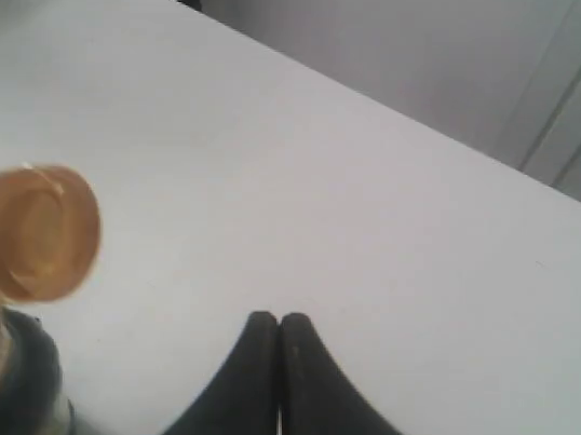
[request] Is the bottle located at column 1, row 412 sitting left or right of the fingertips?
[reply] Compared with the jaws, the bottle located at column 1, row 412 is off to the left.
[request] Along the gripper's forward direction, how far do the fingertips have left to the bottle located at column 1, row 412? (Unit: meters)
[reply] Only counting the approach direction, the bottle located at column 1, row 412 is forward of the fingertip plane by 0.071 m.
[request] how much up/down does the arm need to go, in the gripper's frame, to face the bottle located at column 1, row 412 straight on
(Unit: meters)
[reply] Looking through the wrist camera, the vertical separation between the gripper's forward line and the bottle located at column 1, row 412 is 0.076 m down.
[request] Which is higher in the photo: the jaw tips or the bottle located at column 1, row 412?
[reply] In the photo, the jaw tips appear higher than the bottle located at column 1, row 412.
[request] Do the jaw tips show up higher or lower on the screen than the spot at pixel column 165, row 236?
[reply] The jaw tips are lower in the image.
